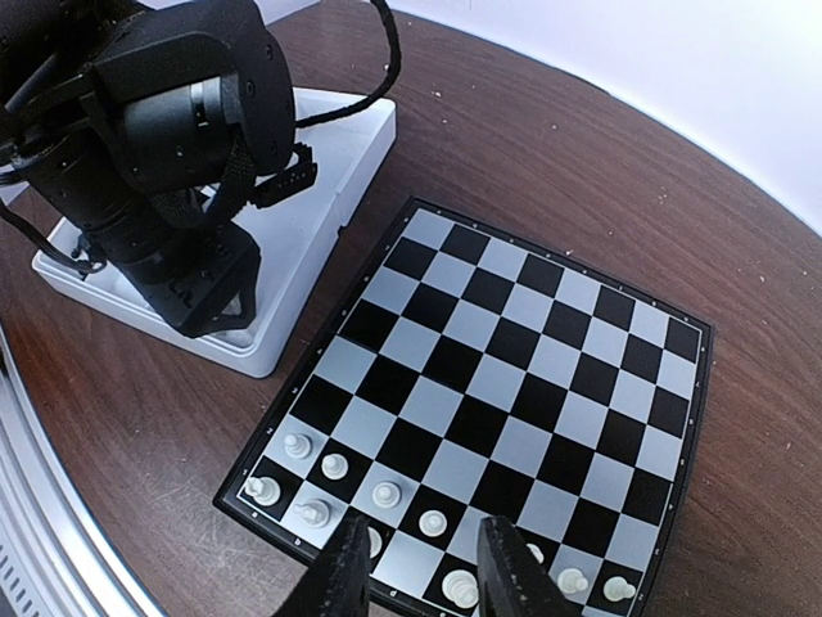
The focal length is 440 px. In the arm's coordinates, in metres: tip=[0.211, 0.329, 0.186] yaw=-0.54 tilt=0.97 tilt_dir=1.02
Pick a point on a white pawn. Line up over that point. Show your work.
White pawn: at (618, 590)
Going straight down, the gripper lands at: (422, 543)
Error right in the image ≈ 0.118 m
Error up in the image ≈ -0.042 m
Image right, in the arm's axes = (cos(yaw), sin(yaw)) = (cos(-0.54), sin(-0.54)) = (0.858, -0.514)
Image up, in the arm's axes = (-sin(yaw), cos(yaw)) = (0.514, 0.858)
Move = error right × image right + error up × image up = 0.118 × (0.858, -0.514) + (-0.042) × (0.514, 0.858) = (0.080, -0.097) m
Target = tip + move = (0.211, 0.329) + (0.080, -0.097) = (0.291, 0.232) m
Length of the move = √(0.080² + (-0.097)²) = 0.126 m
Lined up already (within 0.02 m)? 0.126 ≥ 0.02, so no
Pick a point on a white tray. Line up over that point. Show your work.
White tray: at (349, 172)
Going straight down, the gripper lands at: (422, 543)
Error right in the image ≈ -0.055 m
Error up in the image ≈ 0.268 m
Image right, in the arm's axes = (cos(yaw), sin(yaw)) = (cos(-0.54), sin(-0.54)) = (0.858, -0.514)
Image up, in the arm's axes = (-sin(yaw), cos(yaw)) = (0.514, 0.858)
Move = error right × image right + error up × image up = -0.055 × (0.858, -0.514) + 0.268 × (0.514, 0.858) = (0.091, 0.258) m
Target = tip + move = (0.211, 0.329) + (0.091, 0.258) = (0.302, 0.587) m
Length of the move = √(0.091² + 0.258²) = 0.274 m
Lined up already (within 0.02 m)? 0.274 ≥ 0.02, so no
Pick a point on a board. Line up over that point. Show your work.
Board: at (486, 375)
Going straight down, the gripper lands at: (422, 543)
Error right in the image ≈ 0.043 m
Error up in the image ≈ 0.106 m
Image right, in the arm's axes = (cos(yaw), sin(yaw)) = (cos(-0.54), sin(-0.54)) = (0.858, -0.514)
Image up, in the arm's axes = (-sin(yaw), cos(yaw)) = (0.514, 0.858)
Move = error right × image right + error up × image up = 0.043 × (0.858, -0.514) + 0.106 × (0.514, 0.858) = (0.091, 0.069) m
Target = tip + move = (0.211, 0.329) + (0.091, 0.069) = (0.302, 0.398) m
Length of the move = √(0.091² + 0.069²) = 0.114 m
Lined up already (within 0.02 m)? 0.114 ≥ 0.02, so no
